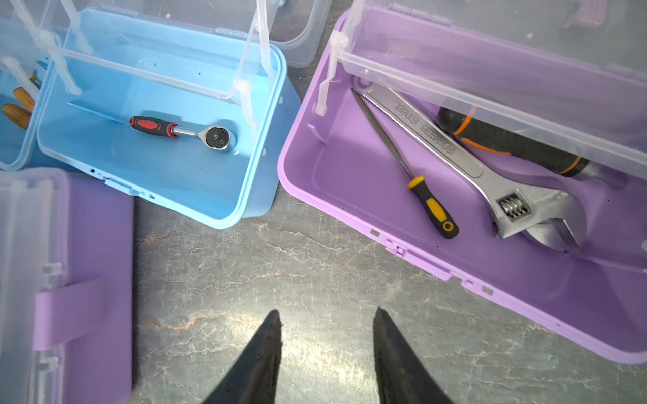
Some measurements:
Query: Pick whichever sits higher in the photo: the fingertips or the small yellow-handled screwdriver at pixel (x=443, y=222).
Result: the small yellow-handled screwdriver at pixel (x=443, y=222)
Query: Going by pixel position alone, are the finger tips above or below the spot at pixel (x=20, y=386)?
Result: above
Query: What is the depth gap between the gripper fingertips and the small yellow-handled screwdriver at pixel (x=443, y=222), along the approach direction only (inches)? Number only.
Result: 4.7
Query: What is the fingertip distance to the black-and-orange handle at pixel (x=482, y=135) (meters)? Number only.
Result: 0.203
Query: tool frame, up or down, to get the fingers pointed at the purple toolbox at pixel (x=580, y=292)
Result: down
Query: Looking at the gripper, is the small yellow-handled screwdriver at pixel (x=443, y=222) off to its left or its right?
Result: right
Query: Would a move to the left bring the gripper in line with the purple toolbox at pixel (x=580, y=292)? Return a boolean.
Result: false
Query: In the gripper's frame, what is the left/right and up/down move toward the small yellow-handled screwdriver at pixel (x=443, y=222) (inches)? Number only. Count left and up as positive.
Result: (-4.3, -1.0)
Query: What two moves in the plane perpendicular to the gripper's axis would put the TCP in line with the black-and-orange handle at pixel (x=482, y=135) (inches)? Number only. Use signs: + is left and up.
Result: (-5.5, 1.7)
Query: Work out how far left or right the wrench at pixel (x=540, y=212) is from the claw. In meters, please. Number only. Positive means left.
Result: -0.192
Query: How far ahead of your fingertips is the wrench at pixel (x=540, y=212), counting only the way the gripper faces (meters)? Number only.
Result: 0.115
